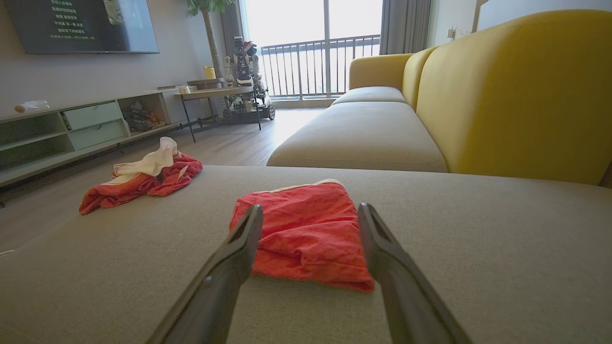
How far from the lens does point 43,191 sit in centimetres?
155.5

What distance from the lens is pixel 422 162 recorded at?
0.691 meters

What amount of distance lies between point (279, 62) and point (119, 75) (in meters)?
2.476

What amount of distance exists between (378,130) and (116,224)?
0.835 metres

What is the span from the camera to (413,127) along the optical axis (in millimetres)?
943

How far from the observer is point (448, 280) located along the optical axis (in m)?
0.243

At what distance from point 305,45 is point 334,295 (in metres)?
4.371

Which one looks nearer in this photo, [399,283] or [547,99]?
[399,283]

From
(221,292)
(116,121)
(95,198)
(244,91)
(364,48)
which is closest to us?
(221,292)

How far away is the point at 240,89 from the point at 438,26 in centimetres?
224.0

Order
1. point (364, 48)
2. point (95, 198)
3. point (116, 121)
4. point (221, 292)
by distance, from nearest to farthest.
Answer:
point (221, 292), point (95, 198), point (116, 121), point (364, 48)

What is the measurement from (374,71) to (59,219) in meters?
3.000

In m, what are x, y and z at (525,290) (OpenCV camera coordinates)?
(0.215, 0.098, 0.224)

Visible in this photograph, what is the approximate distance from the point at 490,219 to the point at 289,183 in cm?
32.8

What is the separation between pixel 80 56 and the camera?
6.457 feet

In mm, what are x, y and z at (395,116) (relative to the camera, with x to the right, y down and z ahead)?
(422, -358, 1122)

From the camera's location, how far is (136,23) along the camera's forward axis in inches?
93.34

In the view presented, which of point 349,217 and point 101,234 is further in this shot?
point 101,234

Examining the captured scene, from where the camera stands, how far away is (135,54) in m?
2.452

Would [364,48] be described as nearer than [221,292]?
No

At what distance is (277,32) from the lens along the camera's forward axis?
152.33 inches

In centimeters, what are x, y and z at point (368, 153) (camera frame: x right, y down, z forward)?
(18.9, -11.7, 72.2)

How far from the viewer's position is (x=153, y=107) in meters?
2.477
